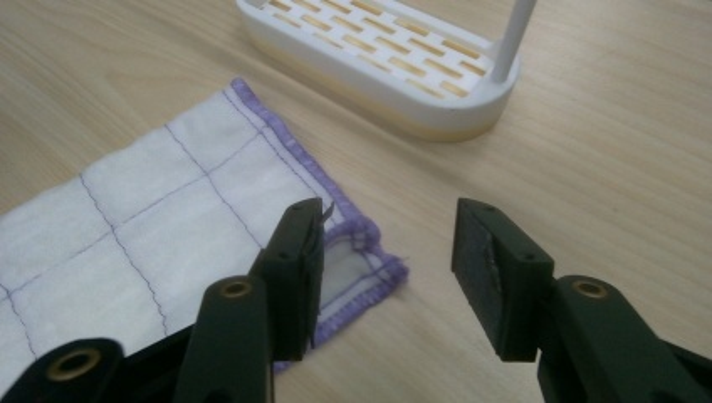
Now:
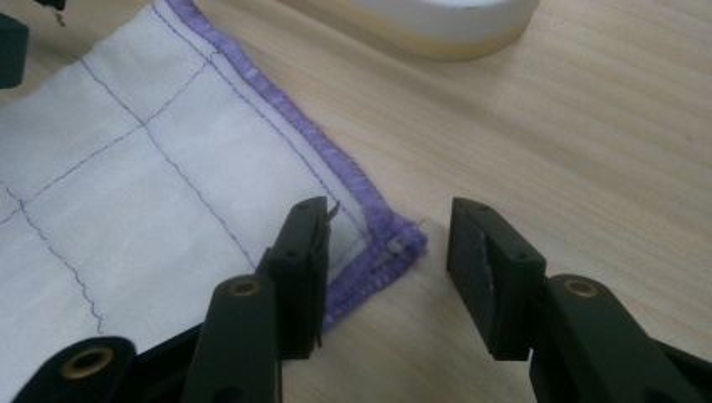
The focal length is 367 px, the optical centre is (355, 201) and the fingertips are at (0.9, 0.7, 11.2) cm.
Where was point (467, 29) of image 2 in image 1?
[451, 121]
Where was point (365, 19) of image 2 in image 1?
[377, 108]
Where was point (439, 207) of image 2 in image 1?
[423, 250]
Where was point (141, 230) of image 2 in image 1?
[201, 252]
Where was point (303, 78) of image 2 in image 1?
[328, 148]
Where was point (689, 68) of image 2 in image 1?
[616, 158]
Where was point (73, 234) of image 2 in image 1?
[149, 253]
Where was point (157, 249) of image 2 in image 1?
[211, 267]
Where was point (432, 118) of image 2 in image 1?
[424, 184]
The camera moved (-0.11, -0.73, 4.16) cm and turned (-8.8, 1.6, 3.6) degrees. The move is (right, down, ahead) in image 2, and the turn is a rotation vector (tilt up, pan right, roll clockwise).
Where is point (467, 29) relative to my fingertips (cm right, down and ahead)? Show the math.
Same point in image 1: (451, 121)
Lens distortion: small
Corrected for the turn = (451, 121) rotated by (8.8, -1.6, -3.6) degrees = (437, 54)
Shift in x = 437 - 467 = -30 px
Pixels from centre = 437 - 355 = 82 px
Depth = (focal length * move right - pixels from centre * move ahead) / shift = (367 * (-0.11) - 82 * 4.16) / (-30) = (-40.37 - 341.12) / (-30) = -381.49 / (-30) = 12.7 cm
Right of the camera = (x - centre x) * depth / focal length = (467 - 355) * 12.7 / 367 = 3.9 cm
Down from the camera = (y - centre y) * depth / focal length = (29 - 201) * 12.7 / 367 = -6.0 cm
From the fingertips = (right, down, depth) - fingertips = (3.9, -6.0, 12.7) - (0.9, 0.7, 11.2) = (3.0, -6.7, 1.5) cm
Between the fingers? no
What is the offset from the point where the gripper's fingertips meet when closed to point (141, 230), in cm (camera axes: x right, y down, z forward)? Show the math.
Same point in image 1: (201, 252)
Lens distortion: small
Corrected for the turn = (201, 252) rotated by (8.8, -1.6, -3.6) degrees = (192, 205)
Shift in x = 192 - 141 = 51 px
Pixels from centre = 192 - 355 = -163 px
Depth = (focal length * move right - pixels from centre * move ahead) / shift = (367 * (-0.11) - (-163) * 4.16) / 51 = (-40.37 - (-678.08)) / 51 = 637.71 / 51 = 12.5 cm
Right of the camera = (x - centre x) * depth / focal length = (141 - 355) * 12.5 / 367 = -7.3 cm
Down from the camera = (y - centre y) * depth / focal length = (230 - 201) * 12.5 / 367 = 1.0 cm
From the fingertips = (right, down, depth) - fingertips = (-7.3, 1.0, 12.5) - (0.9, 0.7, 11.2) = (-8.2, 0.3, 1.3) cm
Between the fingers? no
